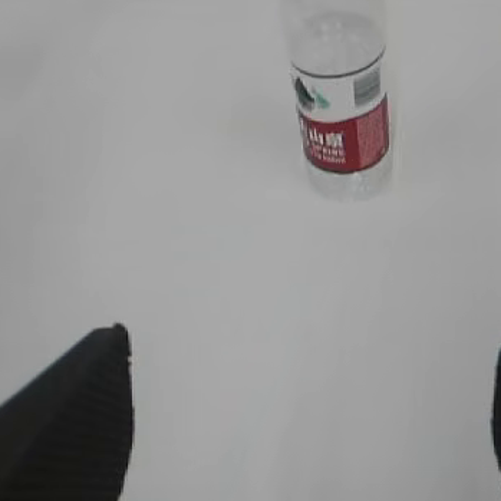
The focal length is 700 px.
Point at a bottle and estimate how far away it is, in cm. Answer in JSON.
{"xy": [332, 2], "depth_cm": 39.2}
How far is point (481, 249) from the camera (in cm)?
47.6
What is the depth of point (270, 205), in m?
0.52
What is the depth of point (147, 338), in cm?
45.2
